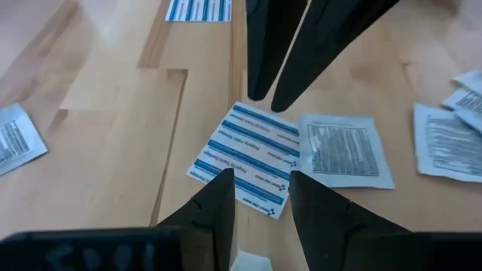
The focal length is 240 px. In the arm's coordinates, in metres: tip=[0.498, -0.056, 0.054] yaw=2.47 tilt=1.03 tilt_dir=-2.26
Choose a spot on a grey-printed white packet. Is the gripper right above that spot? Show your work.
Grey-printed white packet: at (346, 150)
Going straight down, the gripper lands at: (260, 208)
Gap right in the image ≈ 0.055 m
Gap up in the image ≈ 0.036 m
Image right, in the arm's axes = (cos(yaw), sin(yaw)) = (cos(2.47), sin(2.47)) = (-0.783, 0.622)
Image up, in the arm's axes = (-sin(yaw), cos(yaw)) = (-0.622, -0.783)
Move = gap right * image right + gap up * image up = 0.055 * (-0.783, 0.622) + 0.036 * (-0.622, -0.783) = (-0.065, 0.006) m
Target = tip + move = (0.498, -0.056) + (-0.065, 0.006) = (0.433, -0.050) m
Length of the move = sqrt((-0.065)^2 + 0.006^2) = 0.065 m
Lined up (within 0.02 m)? 0.065 >= 0.02, so no
